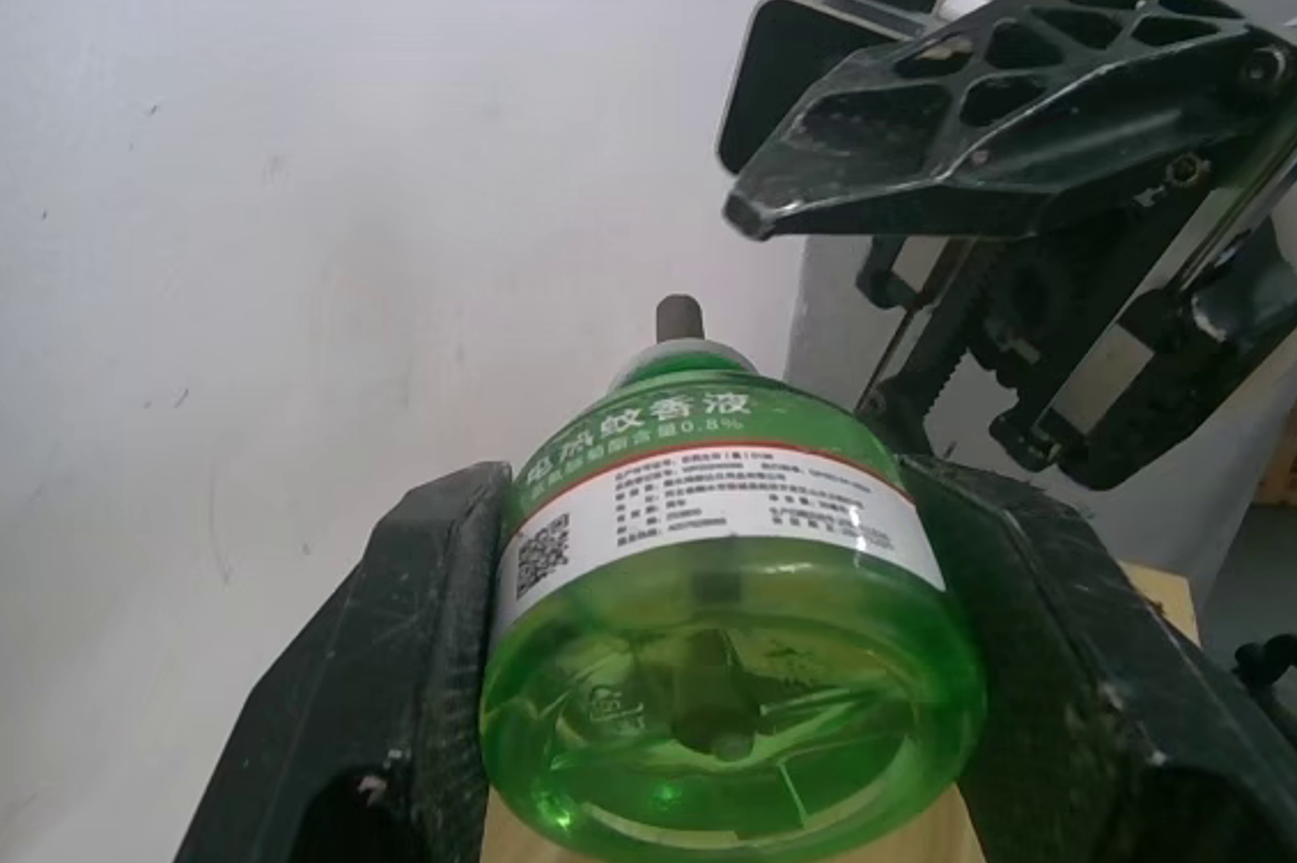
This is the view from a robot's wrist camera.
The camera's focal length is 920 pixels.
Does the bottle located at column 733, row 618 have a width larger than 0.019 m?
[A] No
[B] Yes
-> [B]
